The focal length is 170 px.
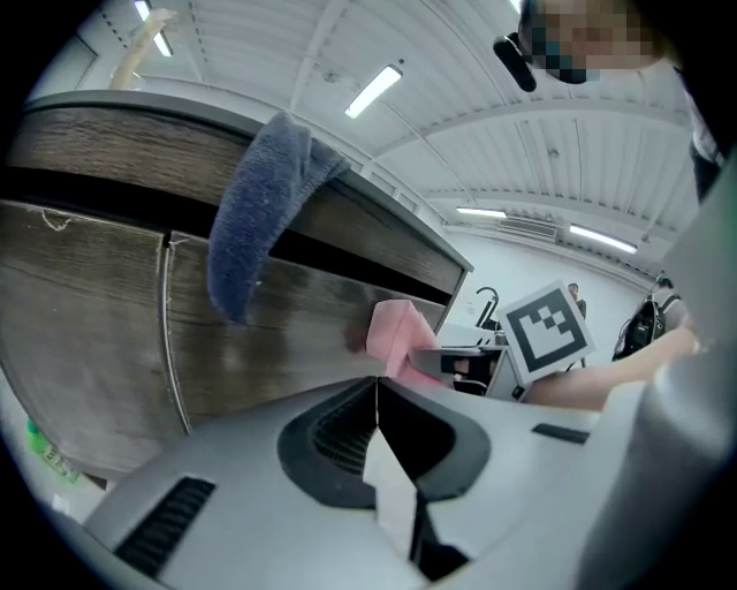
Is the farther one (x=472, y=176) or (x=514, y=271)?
(x=514, y=271)

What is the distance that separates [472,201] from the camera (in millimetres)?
3138

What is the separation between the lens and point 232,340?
13.2cm

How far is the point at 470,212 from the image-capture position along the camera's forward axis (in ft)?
11.39

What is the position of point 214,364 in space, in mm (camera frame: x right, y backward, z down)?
(-151, -128, 67)

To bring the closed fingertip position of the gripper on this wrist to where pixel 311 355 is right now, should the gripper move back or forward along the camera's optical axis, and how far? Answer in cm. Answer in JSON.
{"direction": "forward", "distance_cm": 7.7}

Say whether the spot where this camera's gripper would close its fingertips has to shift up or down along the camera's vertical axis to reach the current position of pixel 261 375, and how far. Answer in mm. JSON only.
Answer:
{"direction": "down", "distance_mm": 33}

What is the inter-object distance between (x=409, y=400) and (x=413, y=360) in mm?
147

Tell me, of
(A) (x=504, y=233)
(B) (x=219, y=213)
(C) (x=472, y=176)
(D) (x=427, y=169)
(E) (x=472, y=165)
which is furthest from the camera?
(A) (x=504, y=233)

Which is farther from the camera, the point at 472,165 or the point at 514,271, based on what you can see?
the point at 514,271

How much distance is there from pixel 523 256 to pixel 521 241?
0.40 m

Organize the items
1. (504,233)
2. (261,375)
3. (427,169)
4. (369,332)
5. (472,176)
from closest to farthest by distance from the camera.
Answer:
(261,375)
(369,332)
(472,176)
(427,169)
(504,233)

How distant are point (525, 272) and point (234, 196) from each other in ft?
16.07

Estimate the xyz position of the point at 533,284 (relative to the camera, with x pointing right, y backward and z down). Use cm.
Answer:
(368.0, -311.6, -25.8)

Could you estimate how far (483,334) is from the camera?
3.607ft

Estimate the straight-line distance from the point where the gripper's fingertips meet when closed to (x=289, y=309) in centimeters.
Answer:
10.3

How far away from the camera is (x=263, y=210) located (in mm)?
69

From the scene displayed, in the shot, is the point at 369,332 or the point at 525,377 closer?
the point at 525,377

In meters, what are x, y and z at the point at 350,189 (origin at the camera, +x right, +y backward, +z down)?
(-0.018, -0.136, -0.091)

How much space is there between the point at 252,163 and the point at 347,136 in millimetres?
4142

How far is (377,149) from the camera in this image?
305.4cm

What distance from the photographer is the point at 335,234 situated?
14.6cm

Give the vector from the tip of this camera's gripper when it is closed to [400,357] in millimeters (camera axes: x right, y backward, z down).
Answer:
(32, -124, 34)

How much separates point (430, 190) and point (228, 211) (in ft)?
16.25

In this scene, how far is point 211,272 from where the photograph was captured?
64 mm

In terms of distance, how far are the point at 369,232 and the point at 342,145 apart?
4190mm

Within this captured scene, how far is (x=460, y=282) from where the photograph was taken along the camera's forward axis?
299mm
